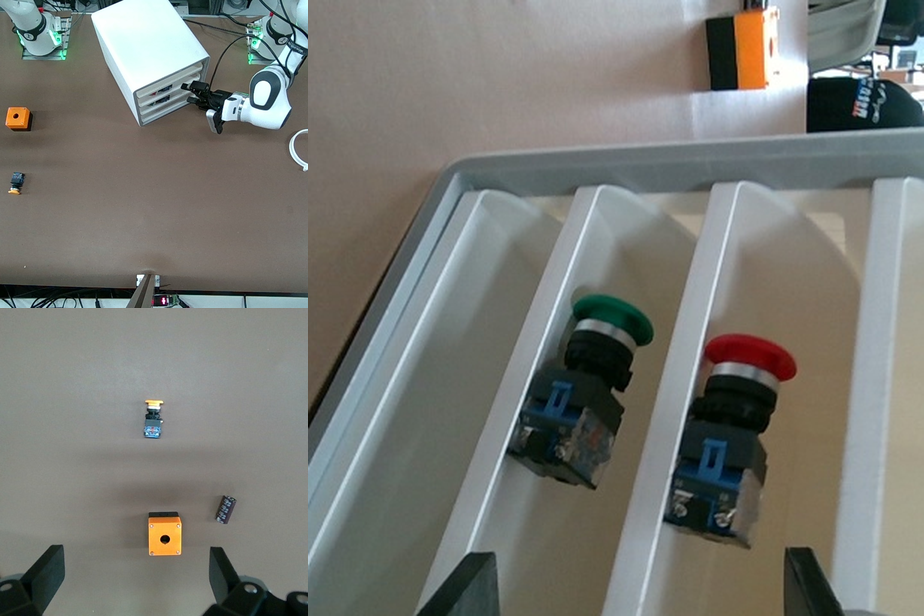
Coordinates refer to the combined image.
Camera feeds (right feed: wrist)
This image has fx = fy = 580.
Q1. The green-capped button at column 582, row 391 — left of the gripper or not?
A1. yes

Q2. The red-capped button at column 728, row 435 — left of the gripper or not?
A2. no

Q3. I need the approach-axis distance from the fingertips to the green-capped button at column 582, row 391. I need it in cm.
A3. Approx. 6.9 cm.

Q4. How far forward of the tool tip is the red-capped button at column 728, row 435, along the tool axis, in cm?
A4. Roughly 4.7 cm ahead of the tips.

